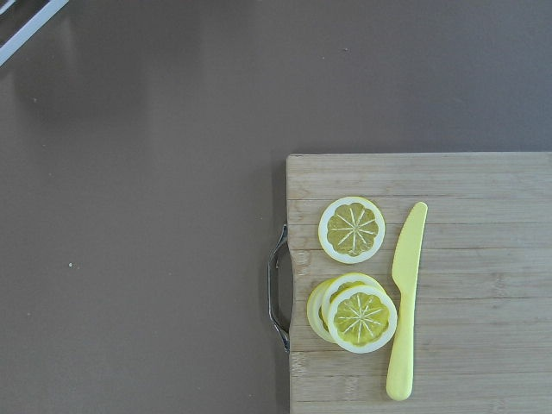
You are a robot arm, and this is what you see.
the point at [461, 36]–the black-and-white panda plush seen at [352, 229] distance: not in this picture
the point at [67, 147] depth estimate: 14.2 inches
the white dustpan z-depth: not found
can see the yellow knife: yes
